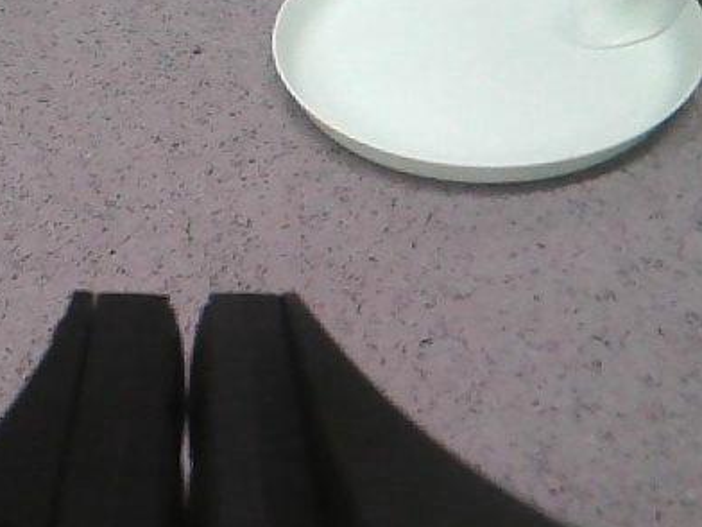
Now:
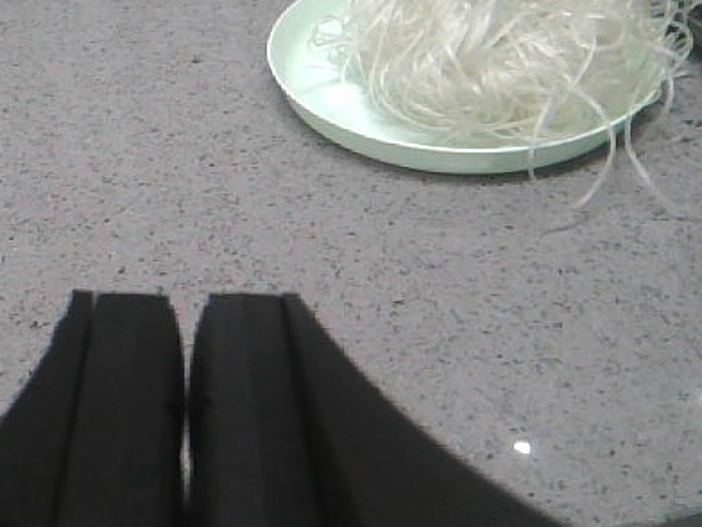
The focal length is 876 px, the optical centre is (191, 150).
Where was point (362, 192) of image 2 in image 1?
[381, 207]
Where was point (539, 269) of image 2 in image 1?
[575, 296]
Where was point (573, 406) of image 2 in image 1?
[617, 463]
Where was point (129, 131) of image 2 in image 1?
[131, 141]
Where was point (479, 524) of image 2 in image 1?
on the gripper
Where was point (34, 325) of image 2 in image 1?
hidden
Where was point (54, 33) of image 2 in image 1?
[46, 22]
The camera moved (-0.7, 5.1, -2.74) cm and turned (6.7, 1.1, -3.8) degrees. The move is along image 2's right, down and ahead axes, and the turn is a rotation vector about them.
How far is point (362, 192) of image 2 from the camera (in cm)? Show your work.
In image 1: (381, 207)
Lens distortion: small
Without the rotation = (381, 207) rotated by (-6.7, -1.1, 3.8) degrees = (359, 323)
Disparity in y = 323 - 192 = 131 px
Pixels from centre = 323 - 150 = 173 px
Depth = (focal length × move down - pixels from centre × move ahead) / disparity = (876 × 5.1 - 173 × (-2.74)) / 131 = (4467.6 - (-474.02)) / 131 = 4941.62 / 131 = 37.7 cm
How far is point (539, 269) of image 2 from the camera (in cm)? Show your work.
In image 1: (575, 296)
Lens distortion: small
Without the rotation = (575, 296) rotated by (-6.7, -1.1, 3.8) degrees = (552, 428)
Disparity in y = 428 - 269 = 159 px
Pixels from centre = 428 - 150 = 278 px
Depth = (focal length × move down - pixels from centre × move ahead) / disparity = (876 × 5.1 - 278 × (-2.74)) / 159 = (4467.6 - (-761.72)) / 159 = 5229.32 / 159 = 32.9 cm
